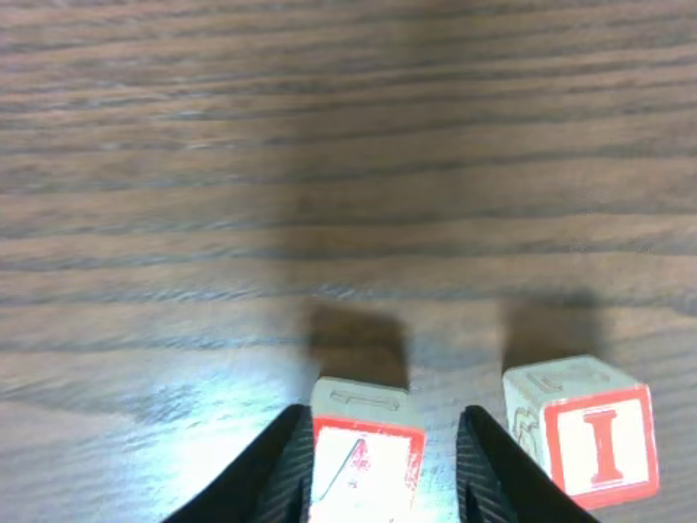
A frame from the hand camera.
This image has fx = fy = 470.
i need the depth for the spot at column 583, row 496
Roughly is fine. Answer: Around 118 millimeters
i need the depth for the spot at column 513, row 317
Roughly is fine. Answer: Around 145 millimeters
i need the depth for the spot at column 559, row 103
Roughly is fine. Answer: Around 142 millimeters
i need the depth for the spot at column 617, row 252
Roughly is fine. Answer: Around 145 millimeters
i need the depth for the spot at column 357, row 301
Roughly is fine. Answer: Around 144 millimeters
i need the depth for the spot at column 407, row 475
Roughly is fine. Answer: Around 116 millimeters
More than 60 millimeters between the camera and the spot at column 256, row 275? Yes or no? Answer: Yes
